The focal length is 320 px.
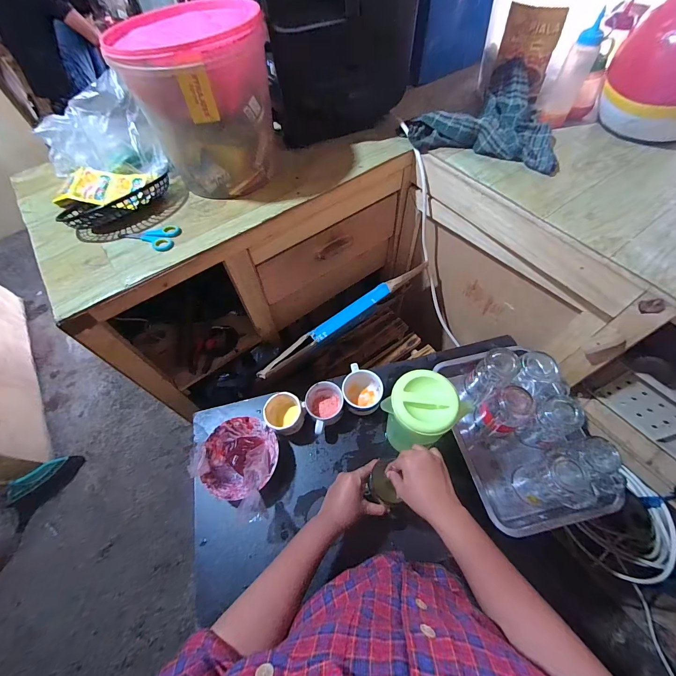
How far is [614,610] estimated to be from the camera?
1110mm

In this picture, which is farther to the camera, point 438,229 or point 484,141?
point 438,229

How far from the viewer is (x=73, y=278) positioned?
563 mm

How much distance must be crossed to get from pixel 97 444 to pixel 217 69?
66.11 inches

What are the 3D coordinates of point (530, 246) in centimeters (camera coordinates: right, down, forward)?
(37.9, -18.0, 63.1)

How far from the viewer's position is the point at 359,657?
24.0 cm

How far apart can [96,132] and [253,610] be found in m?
0.849

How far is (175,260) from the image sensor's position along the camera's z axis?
568 mm

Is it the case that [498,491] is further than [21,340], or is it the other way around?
[21,340]

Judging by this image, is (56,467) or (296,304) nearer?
(296,304)

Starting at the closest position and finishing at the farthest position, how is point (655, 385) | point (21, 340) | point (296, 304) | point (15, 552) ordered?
point (655, 385), point (296, 304), point (15, 552), point (21, 340)

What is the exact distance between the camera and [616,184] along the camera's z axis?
2.073ft

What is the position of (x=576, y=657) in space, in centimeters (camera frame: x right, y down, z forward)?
(24.6, 33.1, 33.1)

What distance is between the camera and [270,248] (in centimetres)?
68.1

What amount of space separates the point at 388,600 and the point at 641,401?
70.0cm

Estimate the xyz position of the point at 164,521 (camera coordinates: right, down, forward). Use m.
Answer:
(-0.736, 0.775, 1.354)

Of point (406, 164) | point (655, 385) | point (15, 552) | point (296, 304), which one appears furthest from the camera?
point (15, 552)

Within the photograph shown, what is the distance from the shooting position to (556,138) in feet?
2.378

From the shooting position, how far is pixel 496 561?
392 mm

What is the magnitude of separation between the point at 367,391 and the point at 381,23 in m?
0.743

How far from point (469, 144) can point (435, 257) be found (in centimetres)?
27.6

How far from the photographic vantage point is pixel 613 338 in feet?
1.869

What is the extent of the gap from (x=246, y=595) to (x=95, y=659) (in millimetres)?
1368
